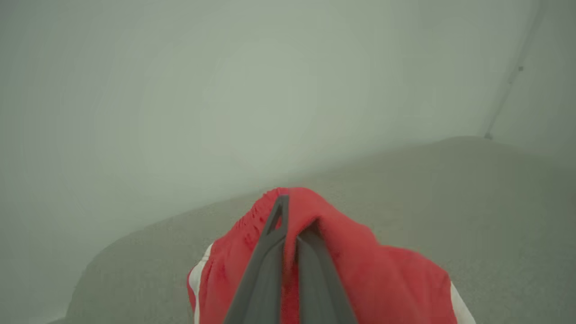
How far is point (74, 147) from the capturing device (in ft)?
0.99

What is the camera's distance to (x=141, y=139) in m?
0.33

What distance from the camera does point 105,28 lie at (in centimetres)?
24.7

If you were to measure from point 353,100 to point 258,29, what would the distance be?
0.24m

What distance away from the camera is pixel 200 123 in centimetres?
35.1

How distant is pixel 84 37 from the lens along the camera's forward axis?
0.25 metres

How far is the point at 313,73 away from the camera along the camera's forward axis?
0.40m

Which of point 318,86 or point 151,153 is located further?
point 318,86

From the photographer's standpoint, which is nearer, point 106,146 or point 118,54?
point 118,54

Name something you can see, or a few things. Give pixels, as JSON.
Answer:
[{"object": "red garment", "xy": [342, 261]}]

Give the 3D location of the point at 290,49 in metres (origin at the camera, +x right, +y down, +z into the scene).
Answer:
(0.004, -0.210, 0.357)

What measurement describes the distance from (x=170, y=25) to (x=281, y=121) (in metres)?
0.22

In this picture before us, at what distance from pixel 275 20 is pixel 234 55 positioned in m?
0.08

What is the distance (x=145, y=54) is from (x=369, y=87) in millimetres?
410

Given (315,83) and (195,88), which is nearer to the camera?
(195,88)

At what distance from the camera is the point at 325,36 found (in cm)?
37.3

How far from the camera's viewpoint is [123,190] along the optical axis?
14.33 inches

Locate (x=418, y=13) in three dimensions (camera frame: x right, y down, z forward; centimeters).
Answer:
(26.1, -33.3, 43.4)
